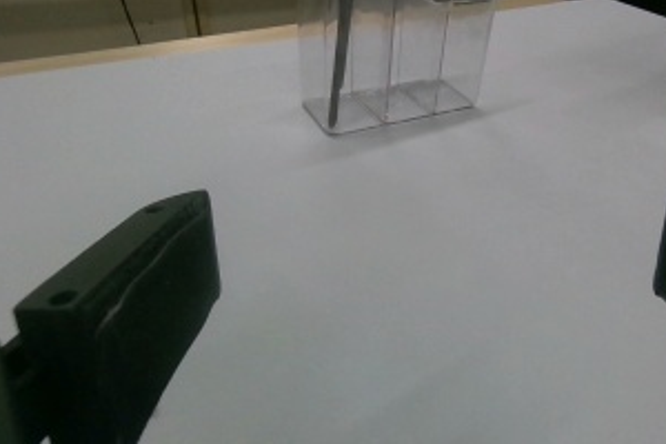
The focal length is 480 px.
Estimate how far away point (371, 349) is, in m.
0.195
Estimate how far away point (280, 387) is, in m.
0.180
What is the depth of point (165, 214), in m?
0.079
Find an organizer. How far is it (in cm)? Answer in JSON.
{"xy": [418, 18], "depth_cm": 30.6}
